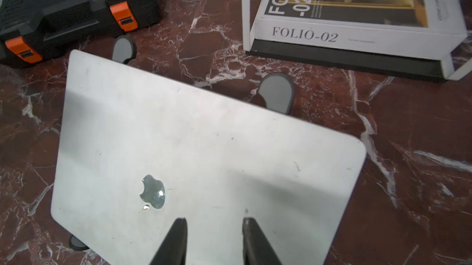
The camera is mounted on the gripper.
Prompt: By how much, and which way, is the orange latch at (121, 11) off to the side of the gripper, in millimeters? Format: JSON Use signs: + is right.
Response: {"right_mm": -195}

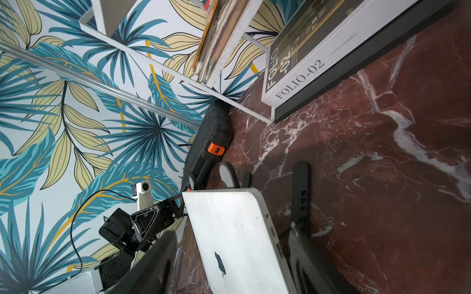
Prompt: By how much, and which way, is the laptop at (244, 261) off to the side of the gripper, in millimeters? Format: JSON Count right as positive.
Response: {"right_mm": 13}

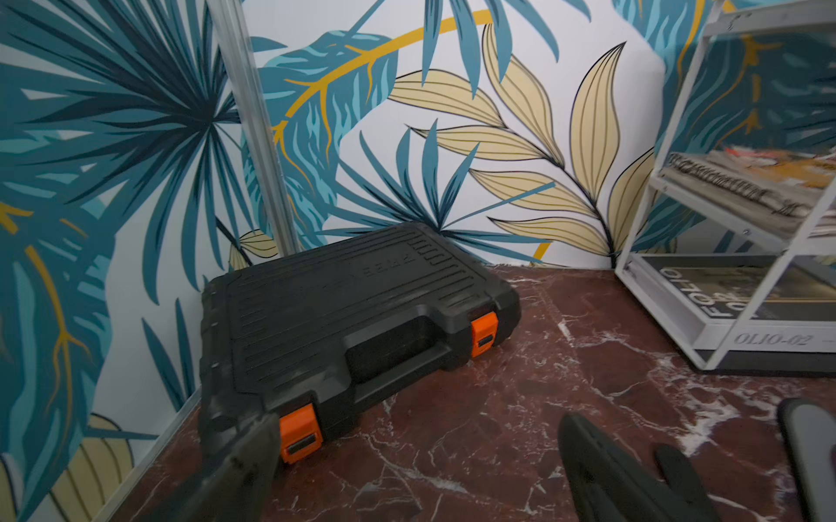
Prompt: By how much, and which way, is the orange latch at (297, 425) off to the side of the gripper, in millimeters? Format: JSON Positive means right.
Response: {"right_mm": -107}

